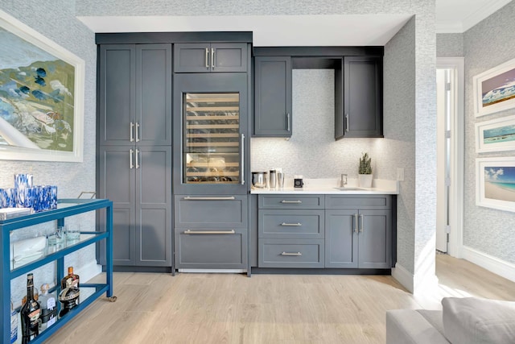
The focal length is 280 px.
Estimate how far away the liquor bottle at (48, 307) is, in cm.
184.5
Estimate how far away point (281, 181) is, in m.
3.373
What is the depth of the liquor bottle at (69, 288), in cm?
205.1
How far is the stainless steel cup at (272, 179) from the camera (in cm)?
334.8
